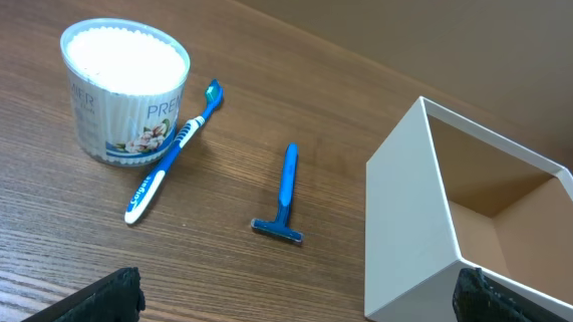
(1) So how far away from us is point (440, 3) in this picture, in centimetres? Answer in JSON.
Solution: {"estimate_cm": 52.6}
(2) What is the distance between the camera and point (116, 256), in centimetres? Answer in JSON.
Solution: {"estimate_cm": 21.5}
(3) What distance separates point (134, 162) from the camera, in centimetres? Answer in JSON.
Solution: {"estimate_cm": 26.1}
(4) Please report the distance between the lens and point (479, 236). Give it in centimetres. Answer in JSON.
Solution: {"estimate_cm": 36.9}
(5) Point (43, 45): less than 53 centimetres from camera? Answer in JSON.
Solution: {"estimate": true}
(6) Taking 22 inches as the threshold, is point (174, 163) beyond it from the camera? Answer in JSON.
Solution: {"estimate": false}
